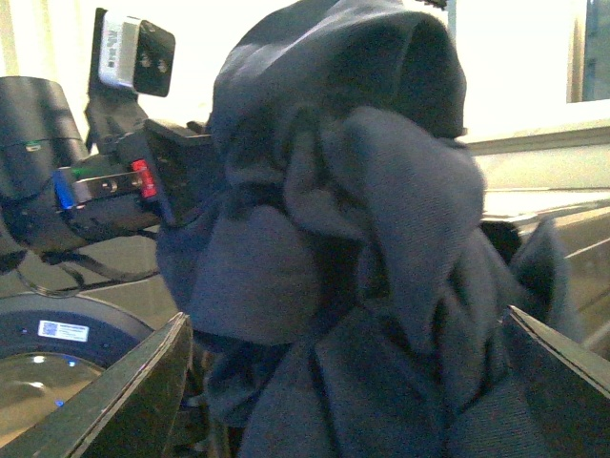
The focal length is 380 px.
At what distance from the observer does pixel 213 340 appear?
0.18 m

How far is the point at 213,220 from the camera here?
0.665 feet

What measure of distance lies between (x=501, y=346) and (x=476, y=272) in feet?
0.14

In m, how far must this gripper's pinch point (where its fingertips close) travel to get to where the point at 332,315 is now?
0.08

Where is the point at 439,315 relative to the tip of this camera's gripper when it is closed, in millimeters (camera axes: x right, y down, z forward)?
(37, 5, 25)

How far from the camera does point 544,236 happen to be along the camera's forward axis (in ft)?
0.59

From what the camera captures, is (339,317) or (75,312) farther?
(75,312)

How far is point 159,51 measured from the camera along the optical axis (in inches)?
8.72

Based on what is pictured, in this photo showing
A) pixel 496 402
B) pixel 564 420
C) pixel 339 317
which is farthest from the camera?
pixel 339 317

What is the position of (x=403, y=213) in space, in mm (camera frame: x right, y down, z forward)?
(32, -7, 125)

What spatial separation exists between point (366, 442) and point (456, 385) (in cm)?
5.4

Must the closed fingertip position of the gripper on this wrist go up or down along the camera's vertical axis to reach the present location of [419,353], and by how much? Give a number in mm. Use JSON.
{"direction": "down", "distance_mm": 23}

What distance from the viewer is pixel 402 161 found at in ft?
0.42

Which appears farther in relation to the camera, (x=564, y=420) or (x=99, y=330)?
(x=99, y=330)

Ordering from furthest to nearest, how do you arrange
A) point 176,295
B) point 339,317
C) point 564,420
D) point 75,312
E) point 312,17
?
1. point 75,312
2. point 176,295
3. point 339,317
4. point 312,17
5. point 564,420

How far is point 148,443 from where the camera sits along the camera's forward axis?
78 millimetres

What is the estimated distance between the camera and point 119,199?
217mm

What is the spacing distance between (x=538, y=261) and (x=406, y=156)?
0.10 metres

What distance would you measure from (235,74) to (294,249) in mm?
77

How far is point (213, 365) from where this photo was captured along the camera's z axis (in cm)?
23.6

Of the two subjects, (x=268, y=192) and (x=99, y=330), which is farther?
(x=99, y=330)

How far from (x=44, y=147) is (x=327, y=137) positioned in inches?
7.80

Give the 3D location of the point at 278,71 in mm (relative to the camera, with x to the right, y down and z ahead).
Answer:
(-10, -62, 144)

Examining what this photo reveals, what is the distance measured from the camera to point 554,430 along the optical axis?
3.04 inches

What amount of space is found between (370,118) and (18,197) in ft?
0.75

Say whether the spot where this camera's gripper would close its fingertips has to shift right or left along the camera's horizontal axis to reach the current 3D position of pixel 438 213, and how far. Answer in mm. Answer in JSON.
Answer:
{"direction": "right", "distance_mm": 35}

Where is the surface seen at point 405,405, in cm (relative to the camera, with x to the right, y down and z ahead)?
(4.1, 6.9, 15.3)
